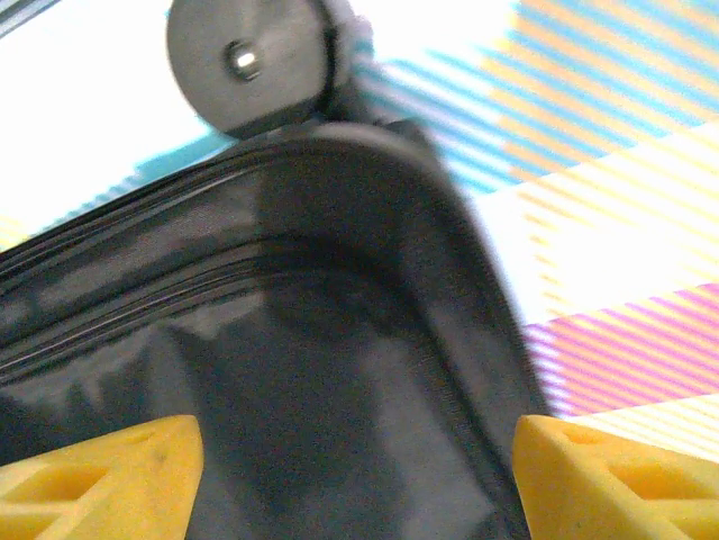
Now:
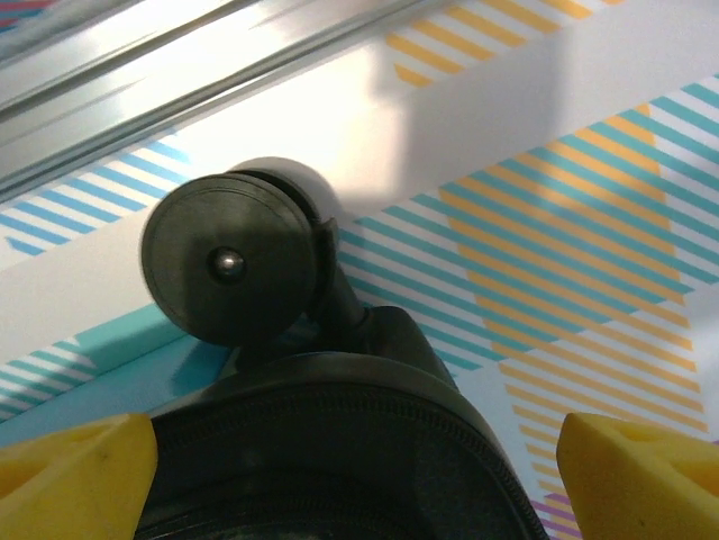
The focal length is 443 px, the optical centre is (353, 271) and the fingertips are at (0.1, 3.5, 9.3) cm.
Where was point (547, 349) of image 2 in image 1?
[566, 174]
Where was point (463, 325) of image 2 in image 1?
[482, 146]
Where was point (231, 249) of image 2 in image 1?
[246, 44]
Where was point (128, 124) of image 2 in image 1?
out of view
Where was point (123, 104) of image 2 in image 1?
out of view
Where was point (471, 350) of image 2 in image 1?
[489, 172]
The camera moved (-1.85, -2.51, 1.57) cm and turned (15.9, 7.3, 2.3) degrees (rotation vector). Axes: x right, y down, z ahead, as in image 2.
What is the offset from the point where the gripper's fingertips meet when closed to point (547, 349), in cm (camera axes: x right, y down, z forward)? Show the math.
Same point in image 1: (566, 174)
Lens distortion: small
With the camera's turn undone = (566, 174) rotated by (-15.9, -7.3, -2.3) degrees = (495, 294)
Disparity in y = 294 - 349 = -55 px
Pixels from centre = 294 - 271 = 23 px
Depth = (focal length * move down - pixels from centre * move ahead) / disparity = (443 * (-2.51) - 23 * 1.57) / (-55) = (-1111.93 - 36.11) / (-55) = -1148.04 / (-55) = 20.9 cm
Right of the camera = (x - centre x) * depth / focal length = (547 - 353) * 20.9 / 443 = 9.2 cm
Down from the camera = (y - centre y) * depth / focal length = (349 - 271) * 20.9 / 443 = 3.7 cm
Offset = (right, down, depth) - fingertips = (9.2, 3.7, 20.9) - (0.1, 3.5, 9.3) = (9.1, 0.2, 11.6) cm
Between the fingers? no
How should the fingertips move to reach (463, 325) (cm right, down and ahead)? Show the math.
Same point in image 1: (482, 146)
Lens distortion: small
With the camera's turn undone = (482, 146) rotated by (-15.9, -7.3, -2.3) degrees = (416, 270)
Disparity in y = 270 - 325 = -55 px
Pixels from centre = 270 - 271 = -1 px
Depth = (focal length * move down - pixels from centre * move ahead) / disparity = (443 * (-2.51) - (-1) * 1.57) / (-55) = (-1111.93 - (-1.57)) / (-55) = -1110.36 / (-55) = 20.2 cm
Right of the camera = (x - centre x) * depth / focal length = (463 - 353) * 20.2 / 443 = 5.0 cm
Down from the camera = (y - centre y) * depth / focal length = (325 - 271) * 20.2 / 443 = 2.5 cm
Offset = (right, down, depth) - fingertips = (5.0, 2.5, 20.2) - (0.1, 3.5, 9.3) = (4.9, -1.0, 10.9) cm
Between the fingers? no
